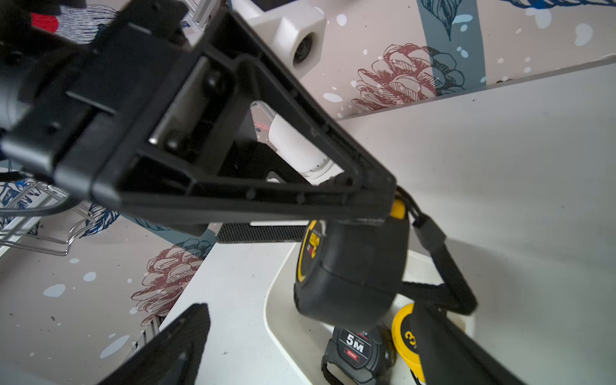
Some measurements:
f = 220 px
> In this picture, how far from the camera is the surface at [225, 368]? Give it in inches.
That's 15.1 inches.
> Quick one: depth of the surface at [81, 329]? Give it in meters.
Approximately 0.565 meters.
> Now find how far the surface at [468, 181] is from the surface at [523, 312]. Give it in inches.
6.3 inches or so.
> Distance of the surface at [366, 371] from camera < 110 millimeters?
No.
